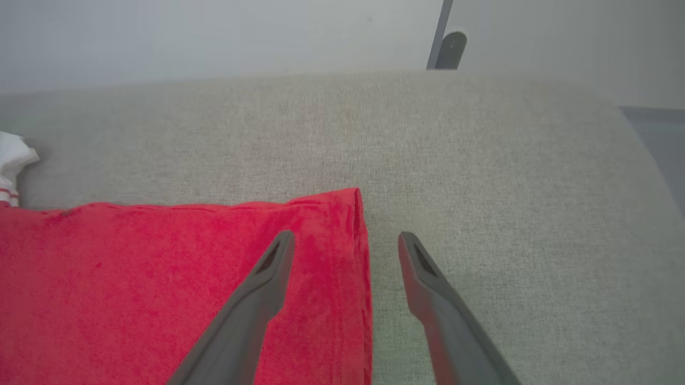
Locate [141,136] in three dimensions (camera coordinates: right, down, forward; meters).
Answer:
(-0.181, -0.068, 0.233)

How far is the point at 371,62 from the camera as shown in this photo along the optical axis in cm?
44.0

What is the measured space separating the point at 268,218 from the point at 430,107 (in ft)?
0.57

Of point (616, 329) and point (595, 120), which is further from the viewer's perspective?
point (595, 120)

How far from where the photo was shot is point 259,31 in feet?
1.30

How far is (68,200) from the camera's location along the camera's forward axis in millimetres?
203

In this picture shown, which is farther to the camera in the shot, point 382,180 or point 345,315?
point 382,180

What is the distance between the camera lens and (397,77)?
0.26 meters

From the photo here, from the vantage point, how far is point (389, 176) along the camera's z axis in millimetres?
202

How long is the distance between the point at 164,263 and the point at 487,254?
0.21 metres

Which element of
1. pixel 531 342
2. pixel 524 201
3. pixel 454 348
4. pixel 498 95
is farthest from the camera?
pixel 498 95

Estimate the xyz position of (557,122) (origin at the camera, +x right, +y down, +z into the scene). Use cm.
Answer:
(19.2, -7.9, 22.9)

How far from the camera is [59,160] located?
0.739ft

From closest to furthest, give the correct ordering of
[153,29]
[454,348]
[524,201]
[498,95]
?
[454,348]
[524,201]
[498,95]
[153,29]

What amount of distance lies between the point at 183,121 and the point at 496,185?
27.3cm

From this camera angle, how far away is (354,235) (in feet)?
0.55

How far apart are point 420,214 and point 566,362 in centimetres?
12.1

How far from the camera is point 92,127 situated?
24.4cm

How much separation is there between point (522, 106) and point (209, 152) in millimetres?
280

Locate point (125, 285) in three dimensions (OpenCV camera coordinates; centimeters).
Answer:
(-14.2, 4.8, 16.8)

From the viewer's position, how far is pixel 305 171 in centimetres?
20.6

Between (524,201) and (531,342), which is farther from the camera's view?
(524,201)
